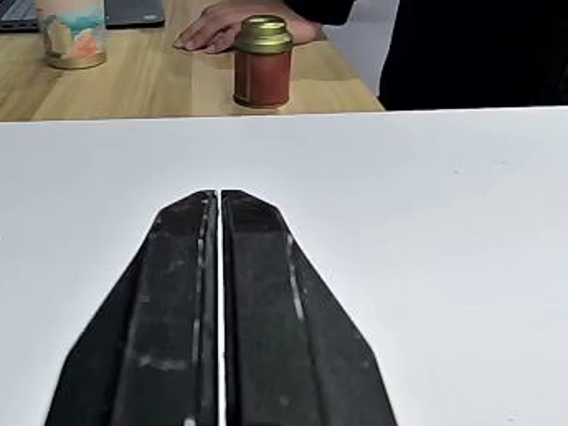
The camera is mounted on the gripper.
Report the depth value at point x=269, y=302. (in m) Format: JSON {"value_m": 0.065}
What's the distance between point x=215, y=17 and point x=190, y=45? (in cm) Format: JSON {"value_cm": 4.4}
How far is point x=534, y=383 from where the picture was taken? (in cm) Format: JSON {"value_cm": 22.6}
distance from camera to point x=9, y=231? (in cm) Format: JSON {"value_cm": 27.3}
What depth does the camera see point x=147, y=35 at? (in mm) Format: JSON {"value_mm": 629}
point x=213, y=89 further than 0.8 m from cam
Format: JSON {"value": false}
